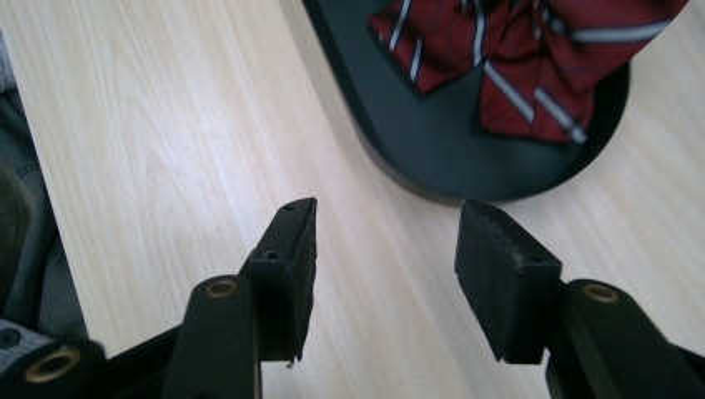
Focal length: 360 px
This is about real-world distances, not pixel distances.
Query: distance pixel (83, 62) and pixel (233, 288)
Reply in plain English.
Result: The distance separating pixel (83, 62) and pixel (233, 288) is roughly 259 mm.
Query: Which is further into the scene, pixel (19, 150) or pixel (160, 195)? Reply in plain English.
Result: Of pixel (19, 150) and pixel (160, 195), the more distant from the viewpoint is pixel (19, 150).
Query: Find the distance between pixel (233, 288) and the camera. Reply in plain English.
Result: Pixel (233, 288) is at a depth of 69 mm.
Query: Estimate how far from the lens pixel (311, 87) is. Reply in plain English.
Result: From the lens, pixel (311, 87) is about 232 mm away.
Query: how far is pixel (160, 195) from pixel (667, 34) in real life
Reply in plain English.
Result: The segment joining pixel (667, 34) and pixel (160, 195) has a length of 333 mm.
Query: Distance of pixel (667, 34) from the lens? Reply in plain English.
Result: Along the camera's viewing axis, pixel (667, 34) is 225 mm out.
